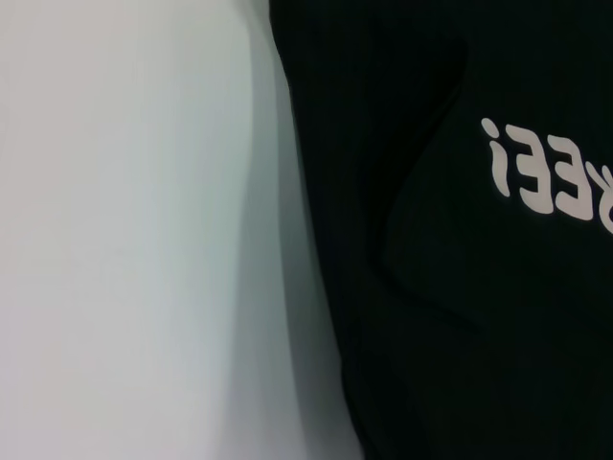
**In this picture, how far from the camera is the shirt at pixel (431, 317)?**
23.5 centimetres

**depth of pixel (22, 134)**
18.6 centimetres

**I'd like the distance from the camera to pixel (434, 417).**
22.4 centimetres

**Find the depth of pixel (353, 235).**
23.7 centimetres

